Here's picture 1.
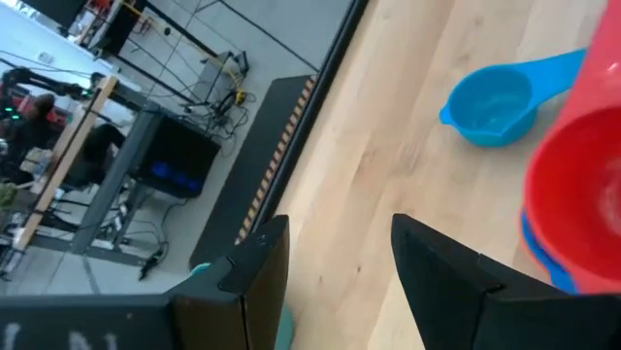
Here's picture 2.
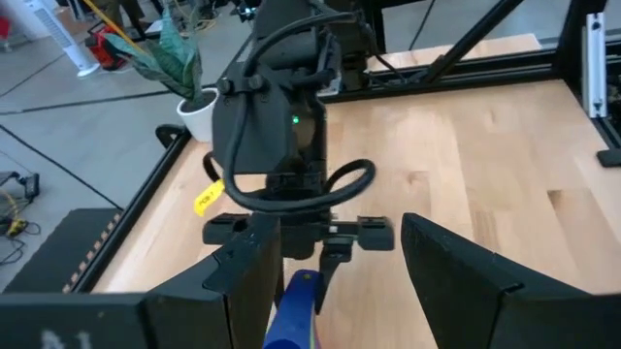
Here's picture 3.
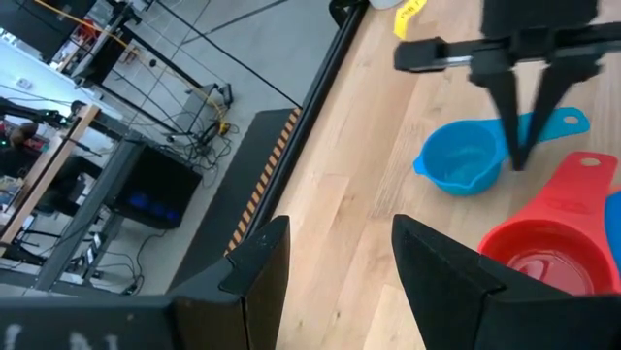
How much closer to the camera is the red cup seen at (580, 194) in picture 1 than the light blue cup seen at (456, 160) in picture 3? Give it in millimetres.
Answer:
168
